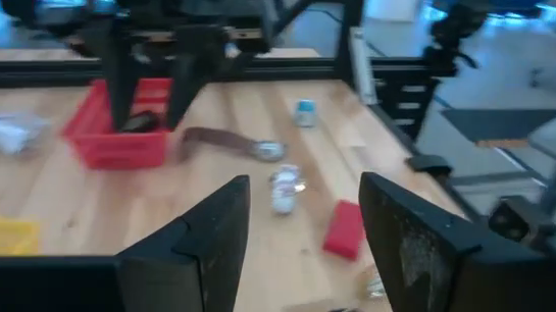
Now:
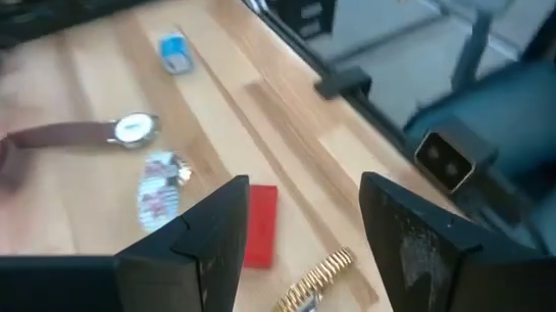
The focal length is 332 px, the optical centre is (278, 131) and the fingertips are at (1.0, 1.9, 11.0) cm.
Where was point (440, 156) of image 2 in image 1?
[506, 222]
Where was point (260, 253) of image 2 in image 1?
[351, 245]
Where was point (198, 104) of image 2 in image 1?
[315, 148]
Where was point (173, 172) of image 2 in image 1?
[293, 183]
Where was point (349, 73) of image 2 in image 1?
[432, 158]
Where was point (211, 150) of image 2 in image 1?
[320, 177]
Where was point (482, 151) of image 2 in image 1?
[541, 220]
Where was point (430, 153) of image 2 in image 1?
[498, 219]
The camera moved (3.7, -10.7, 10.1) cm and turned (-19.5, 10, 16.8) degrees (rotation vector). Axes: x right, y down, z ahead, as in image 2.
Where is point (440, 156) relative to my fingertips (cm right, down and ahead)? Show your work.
Match in image 1: (506, 222)
Lens distortion: small
Corrected for the turn = (506, 222) rotated by (19.5, -10, -16.8) degrees = (428, 50)
Shift in y = 50 − 156 = -106 px
Pixels from centre = 50 − 131 = -81 px
Depth = (focal length × move down − pixels from centre × move ahead) ÷ shift = (332 × (-10.7) − (-81) × 10.1) ÷ (-106) = (-3552.4 − (-818.1)) ÷ (-106) = -2734.3 ÷ (-106) = 25.8 cm
Right of the camera = (x − centre x) × depth ÷ focal length = (440 − 278) × 25.8 ÷ 332 = 12.6 cm
Down from the camera = (y − centre y) × depth ÷ focal length = (156 − 131) × 25.8 ÷ 332 = 1.9 cm
Offset = (right, down, depth) − fingertips = (12.6, 1.9, 25.8) − (1.0, 1.9, 11.0) = (11.6, 0.0, 14.8) cm
Between the fingers? no
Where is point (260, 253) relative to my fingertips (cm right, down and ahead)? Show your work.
Match in image 1: (351, 245)
Lens distortion: small
Corrected for the turn = (351, 245) rotated by (19.5, -10, -16.8) degrees = (302, 112)
Shift in y = 112 − 253 = -141 px
Pixels from centre = 112 − 131 = -19 px
Depth = (focal length × move down − pixels from centre × move ahead) ÷ shift = (332 × (-10.7) − (-19) × 10.1) ÷ (-141) = (-3552.4 − (-191.9)) ÷ (-141) = -3360.5 ÷ (-141) = 23.8 cm
Right of the camera = (x − centre x) × depth ÷ focal length = (260 − 278) × 23.8 ÷ 332 = -1.3 cm
Down from the camera = (y − centre y) × depth ÷ focal length = (253 − 131) × 23.8 ÷ 332 = 8.7 cm
Offset = (right, down, depth) − fingertips = (-1.3, 8.7, 23.8) − (1.0, 1.9, 11.0) = (-2.3, 6.8, 12.8) cm
Between the fingers? no
